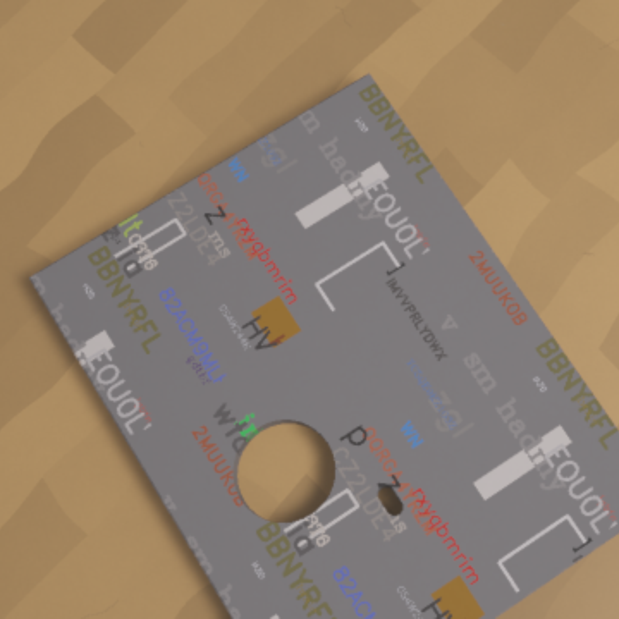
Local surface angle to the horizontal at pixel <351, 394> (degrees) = 0
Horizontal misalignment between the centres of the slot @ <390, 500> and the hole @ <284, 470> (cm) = 2.7
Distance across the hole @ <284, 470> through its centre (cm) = 2.5
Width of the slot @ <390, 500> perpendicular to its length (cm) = 0.4
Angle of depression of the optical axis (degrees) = 76
